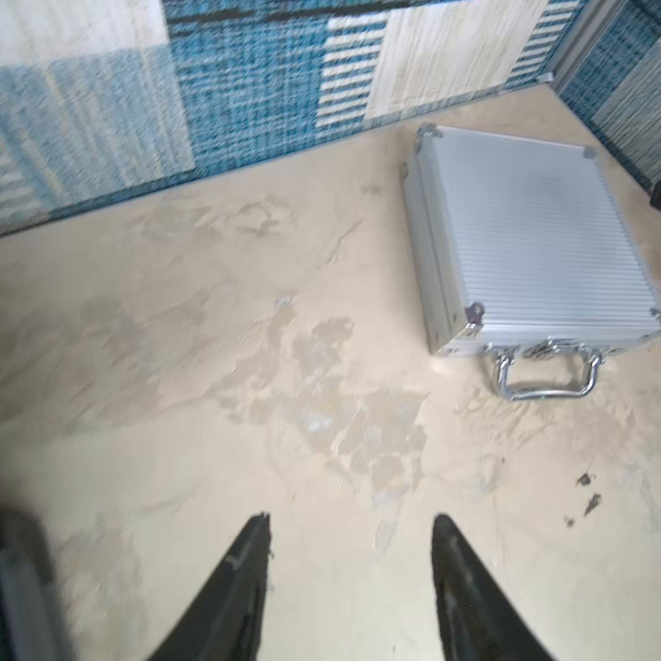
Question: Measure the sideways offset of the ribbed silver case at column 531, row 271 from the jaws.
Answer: Roughly 15.0cm right for the ribbed silver case at column 531, row 271.

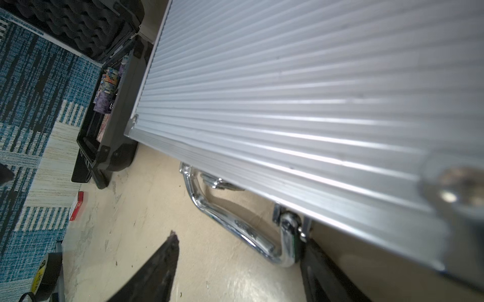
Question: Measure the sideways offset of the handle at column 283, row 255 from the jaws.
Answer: Roughly 2.5cm right for the handle at column 283, row 255.

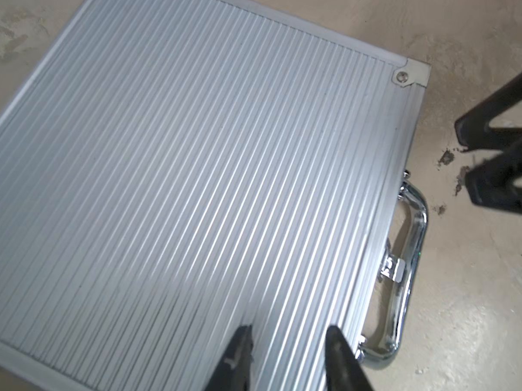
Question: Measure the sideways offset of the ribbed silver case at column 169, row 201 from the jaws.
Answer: Roughly 5.7cm left for the ribbed silver case at column 169, row 201.

